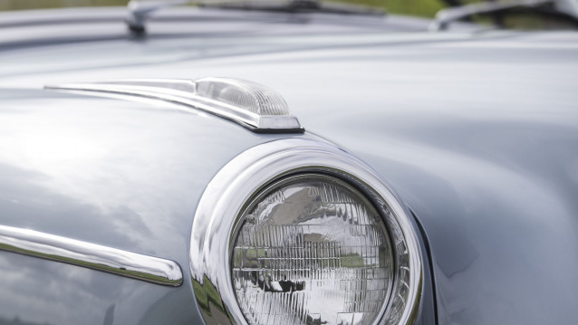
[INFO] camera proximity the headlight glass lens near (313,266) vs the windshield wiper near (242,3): headlight glass lens
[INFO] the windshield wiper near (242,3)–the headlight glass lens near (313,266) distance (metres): 1.19
